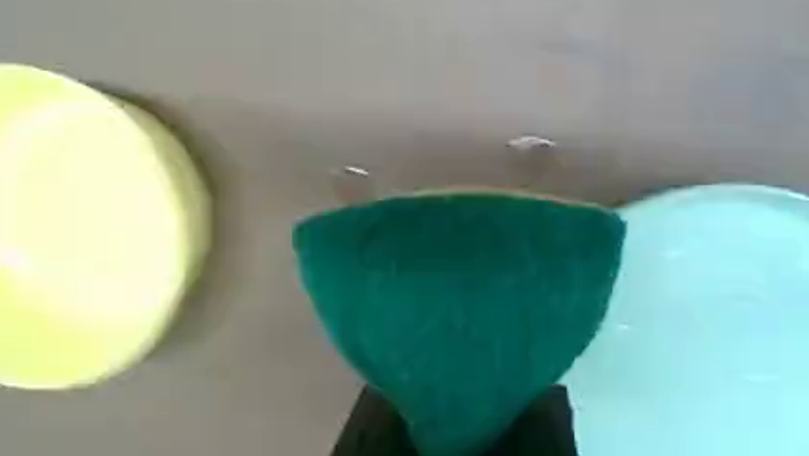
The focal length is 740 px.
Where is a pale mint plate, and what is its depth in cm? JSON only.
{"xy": [769, 374], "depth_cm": 30.4}
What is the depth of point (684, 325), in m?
0.30
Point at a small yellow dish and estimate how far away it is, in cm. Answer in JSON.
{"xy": [54, 208], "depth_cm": 30.2}
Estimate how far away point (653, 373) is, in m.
0.30
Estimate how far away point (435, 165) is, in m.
0.30
